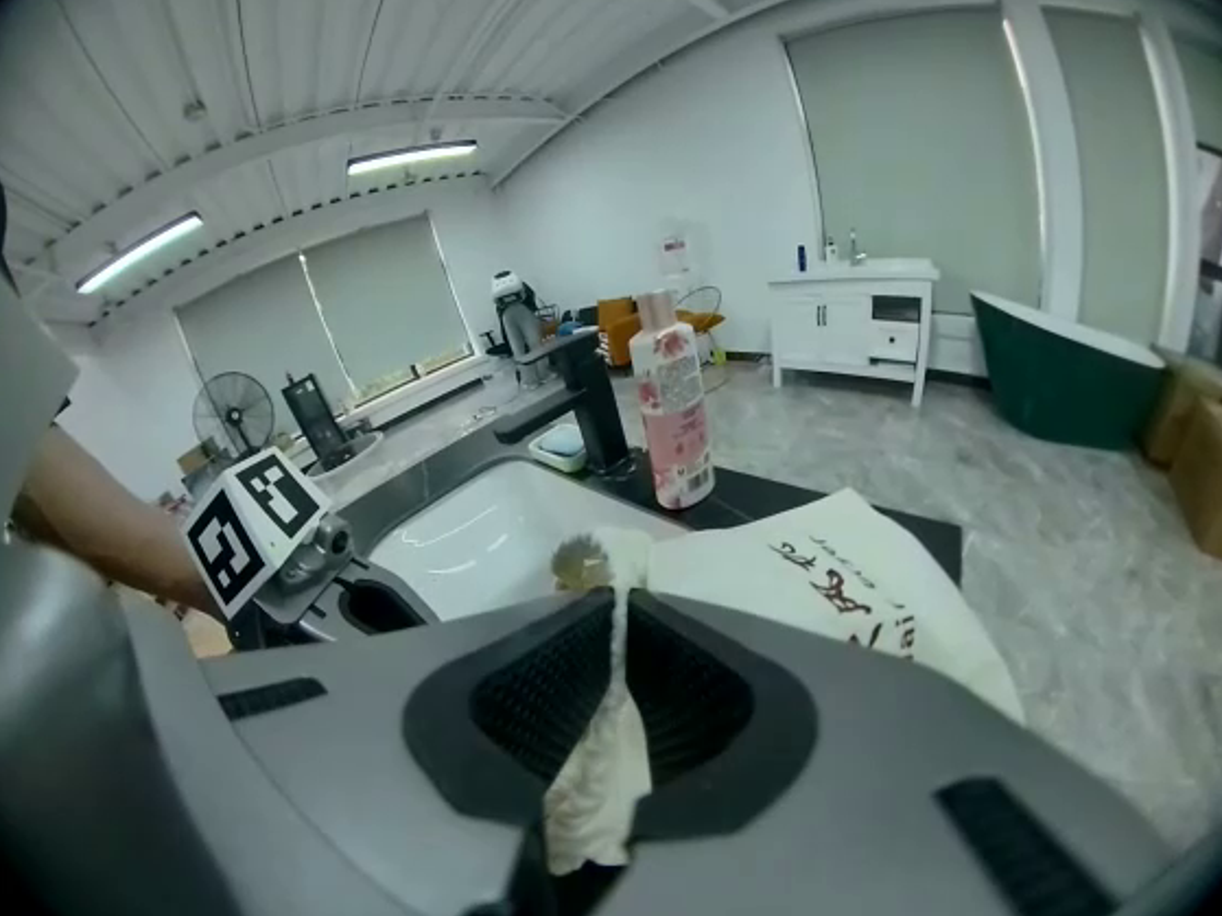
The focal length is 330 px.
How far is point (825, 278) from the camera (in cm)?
164.6
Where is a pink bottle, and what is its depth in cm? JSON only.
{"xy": [663, 353], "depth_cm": 26.8}
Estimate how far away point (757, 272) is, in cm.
234.5
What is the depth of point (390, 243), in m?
3.42
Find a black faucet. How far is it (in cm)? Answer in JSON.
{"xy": [584, 394], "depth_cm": 38.2}
